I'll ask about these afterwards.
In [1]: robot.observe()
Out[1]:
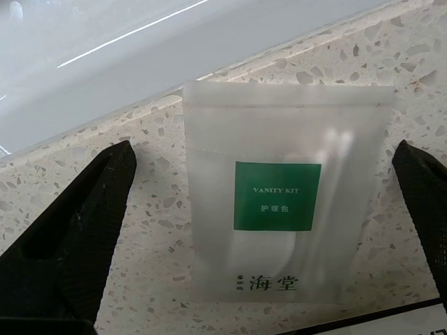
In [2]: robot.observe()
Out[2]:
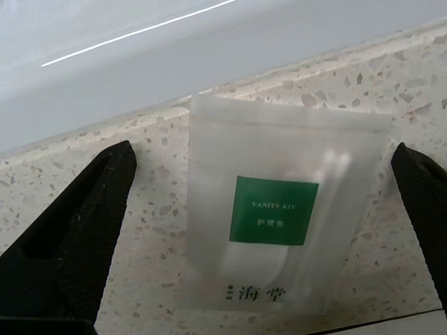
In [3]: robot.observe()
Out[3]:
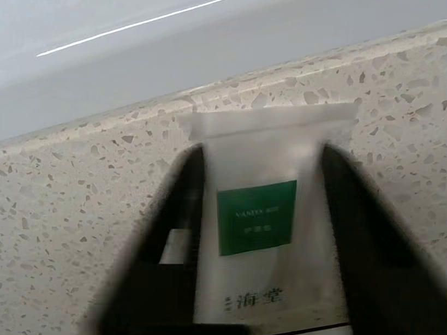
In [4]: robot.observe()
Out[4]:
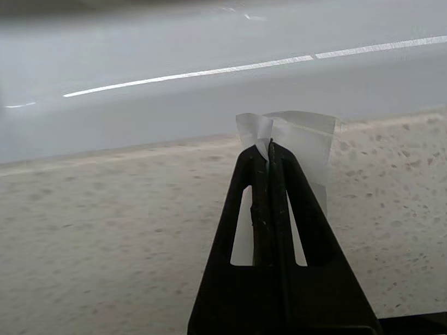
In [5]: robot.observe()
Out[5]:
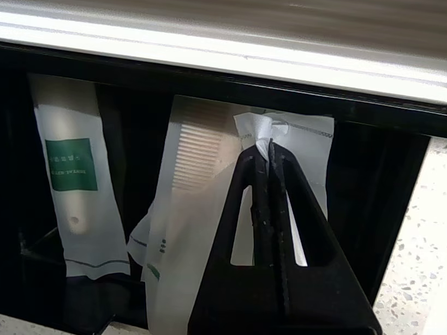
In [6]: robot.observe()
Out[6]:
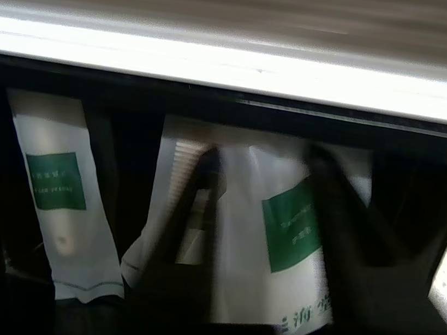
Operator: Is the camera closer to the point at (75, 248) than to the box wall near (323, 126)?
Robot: No
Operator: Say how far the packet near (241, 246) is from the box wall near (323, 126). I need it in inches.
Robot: 3
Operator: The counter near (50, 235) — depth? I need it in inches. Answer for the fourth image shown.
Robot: 8
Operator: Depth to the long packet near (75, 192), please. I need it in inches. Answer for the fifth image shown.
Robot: 7
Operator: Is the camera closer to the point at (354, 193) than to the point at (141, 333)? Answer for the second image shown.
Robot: Yes
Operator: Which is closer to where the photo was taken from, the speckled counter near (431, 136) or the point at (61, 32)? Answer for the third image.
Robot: speckled counter near (431, 136)
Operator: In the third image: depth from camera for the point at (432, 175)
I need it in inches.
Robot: 5
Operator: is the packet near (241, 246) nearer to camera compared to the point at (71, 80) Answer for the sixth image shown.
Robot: No
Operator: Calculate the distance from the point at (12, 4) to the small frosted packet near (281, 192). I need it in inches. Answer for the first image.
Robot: 9
